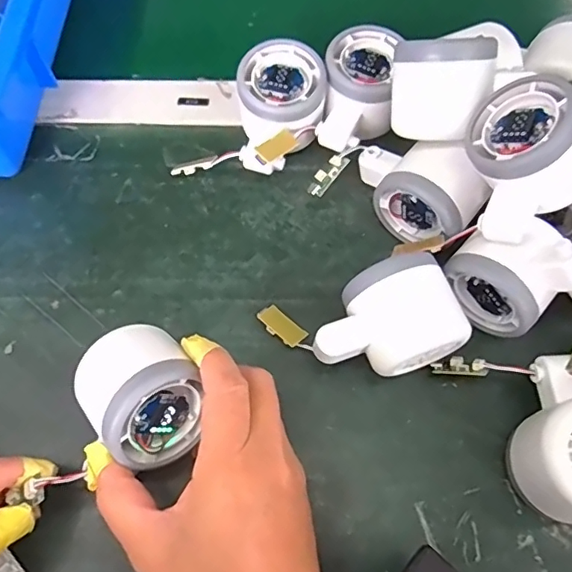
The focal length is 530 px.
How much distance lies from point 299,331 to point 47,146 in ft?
0.748

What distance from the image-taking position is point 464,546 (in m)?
0.285

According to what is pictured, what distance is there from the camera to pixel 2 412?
1.024 ft

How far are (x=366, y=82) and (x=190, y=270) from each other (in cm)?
16.9

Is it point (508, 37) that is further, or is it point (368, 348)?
point (508, 37)

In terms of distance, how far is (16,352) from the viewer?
0.326 meters

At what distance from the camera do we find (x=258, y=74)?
0.351m

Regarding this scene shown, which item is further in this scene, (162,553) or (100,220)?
(100,220)

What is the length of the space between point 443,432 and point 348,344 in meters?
0.080

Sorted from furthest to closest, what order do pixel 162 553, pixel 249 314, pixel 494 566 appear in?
pixel 249 314 → pixel 494 566 → pixel 162 553

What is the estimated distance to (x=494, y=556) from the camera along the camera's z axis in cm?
28.2

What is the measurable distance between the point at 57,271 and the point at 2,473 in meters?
0.134

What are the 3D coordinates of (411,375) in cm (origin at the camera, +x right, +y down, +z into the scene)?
(7.6, 5.5, 32.3)

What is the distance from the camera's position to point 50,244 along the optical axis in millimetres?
354

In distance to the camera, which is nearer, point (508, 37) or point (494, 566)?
point (494, 566)

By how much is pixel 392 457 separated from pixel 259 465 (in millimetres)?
101

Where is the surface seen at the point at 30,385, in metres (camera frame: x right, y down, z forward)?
(-0.154, 0.060, 0.319)

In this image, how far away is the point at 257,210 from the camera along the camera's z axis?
14.46 inches

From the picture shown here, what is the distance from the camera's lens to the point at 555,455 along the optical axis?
257mm

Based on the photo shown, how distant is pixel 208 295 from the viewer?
0.344 m

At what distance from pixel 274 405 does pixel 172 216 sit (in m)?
0.165

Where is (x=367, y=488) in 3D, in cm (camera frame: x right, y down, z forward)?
(4.6, 11.3, 29.7)

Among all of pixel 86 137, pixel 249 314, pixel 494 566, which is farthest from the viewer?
pixel 86 137
